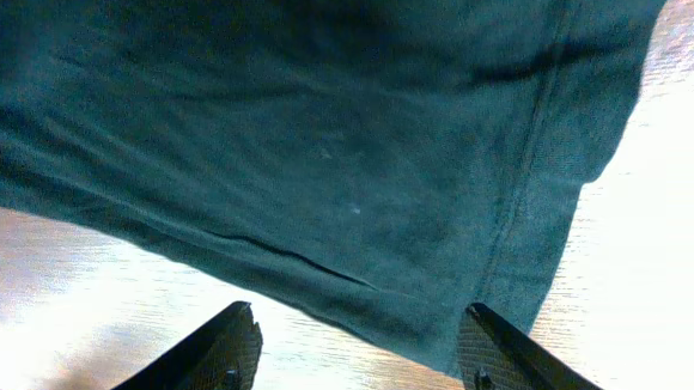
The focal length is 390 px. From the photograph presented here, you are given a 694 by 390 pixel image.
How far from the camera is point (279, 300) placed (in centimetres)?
19.9

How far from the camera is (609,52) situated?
107 mm

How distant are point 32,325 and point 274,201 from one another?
0.292 metres

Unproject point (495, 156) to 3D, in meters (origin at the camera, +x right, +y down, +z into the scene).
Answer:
(0.050, -0.013, 0.130)

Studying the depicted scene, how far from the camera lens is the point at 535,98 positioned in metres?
0.118

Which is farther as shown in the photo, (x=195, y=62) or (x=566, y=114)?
(x=195, y=62)

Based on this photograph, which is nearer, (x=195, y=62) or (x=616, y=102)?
(x=616, y=102)

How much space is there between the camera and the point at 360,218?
160 mm

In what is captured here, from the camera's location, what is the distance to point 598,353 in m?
0.146

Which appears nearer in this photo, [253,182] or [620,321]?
[620,321]

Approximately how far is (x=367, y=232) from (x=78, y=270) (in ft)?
0.704

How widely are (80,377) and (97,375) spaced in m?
0.028

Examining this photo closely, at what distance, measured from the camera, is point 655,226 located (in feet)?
0.395

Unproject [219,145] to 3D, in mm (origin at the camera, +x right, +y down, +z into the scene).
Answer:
(-55, -22, 171)

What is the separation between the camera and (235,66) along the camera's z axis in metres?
0.152

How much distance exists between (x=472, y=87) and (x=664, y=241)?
79 mm

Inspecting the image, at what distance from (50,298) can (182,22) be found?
254mm

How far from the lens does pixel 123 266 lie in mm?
237

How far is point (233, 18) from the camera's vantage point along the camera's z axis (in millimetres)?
144

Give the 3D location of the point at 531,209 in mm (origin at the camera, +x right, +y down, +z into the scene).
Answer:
(64, 5, 133)

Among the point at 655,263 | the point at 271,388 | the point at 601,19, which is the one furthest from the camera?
the point at 271,388

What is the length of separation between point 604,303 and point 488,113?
0.082m

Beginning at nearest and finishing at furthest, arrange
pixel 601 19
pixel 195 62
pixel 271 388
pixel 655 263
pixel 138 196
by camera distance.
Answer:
pixel 601 19 → pixel 655 263 → pixel 195 62 → pixel 138 196 → pixel 271 388
